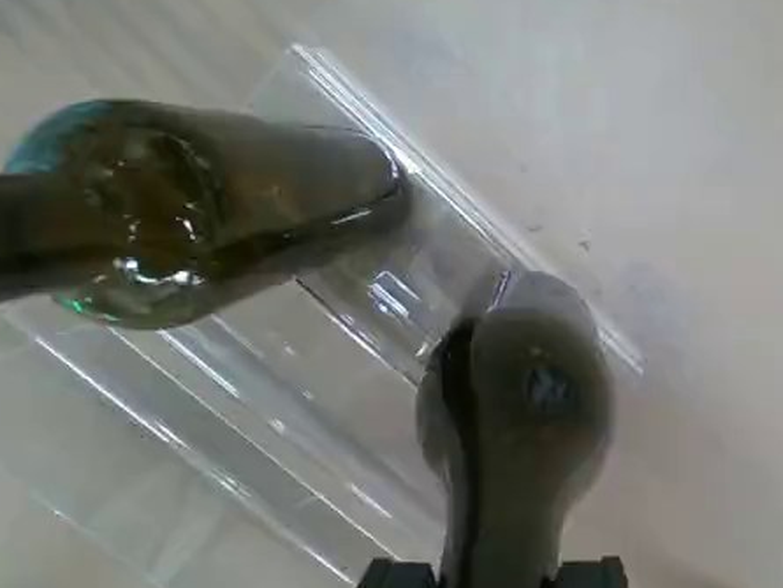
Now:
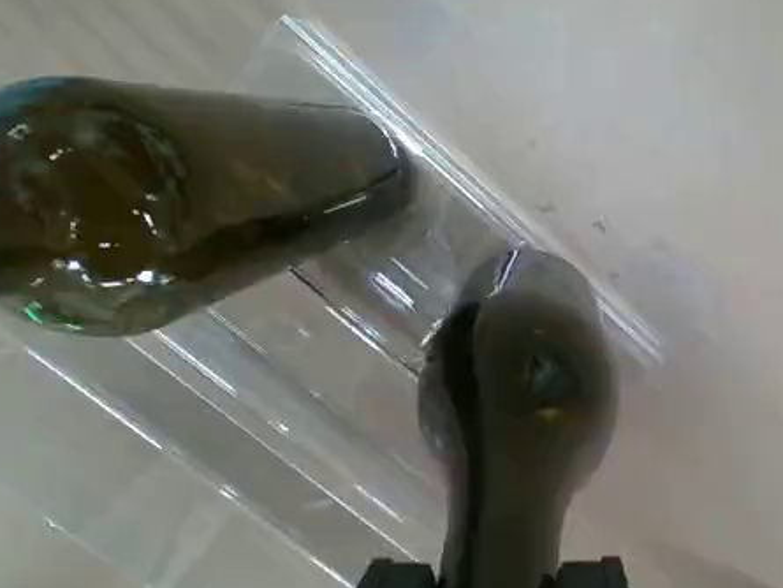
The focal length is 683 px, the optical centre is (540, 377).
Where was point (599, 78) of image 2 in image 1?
[586, 109]
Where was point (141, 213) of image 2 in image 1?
[182, 220]
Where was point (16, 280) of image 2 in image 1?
[79, 276]
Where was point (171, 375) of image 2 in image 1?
[174, 377]
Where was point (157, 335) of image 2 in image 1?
[165, 336]
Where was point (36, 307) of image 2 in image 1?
[85, 300]
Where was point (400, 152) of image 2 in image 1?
[399, 171]
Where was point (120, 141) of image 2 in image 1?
[165, 155]
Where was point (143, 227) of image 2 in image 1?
[183, 233]
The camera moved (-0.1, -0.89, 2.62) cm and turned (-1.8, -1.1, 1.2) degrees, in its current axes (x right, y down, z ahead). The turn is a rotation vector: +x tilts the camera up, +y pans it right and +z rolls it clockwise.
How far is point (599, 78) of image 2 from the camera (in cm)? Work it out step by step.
Match in image 1: (586, 109)
Lens distortion: small
With the camera's turn undone = (586, 109) rotated by (1.8, 1.1, -1.2) degrees = (594, 82)
Parallax in x = 594 - 599 = -5 px, too small to triangulate
Estimated depth ~ 39.0 cm
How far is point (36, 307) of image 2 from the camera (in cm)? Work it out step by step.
Match in image 1: (85, 300)
Lens distortion: small
With the camera's turn undone = (85, 300) rotated by (1.8, 1.1, -1.2) degrees = (100, 289)
Parallax in x = 100 - 36 = 64 px
Pixels from centre = 100 - 540 = -440 px
Depth = (focal length * move right - pixels from centre * move ahead) / parallax = (683 * (-0.1) - (-440) * 2.62) / 64 = (-68.3 - (-1152.8)) / 64 = 1084.5 / 64 = 16.9 cm
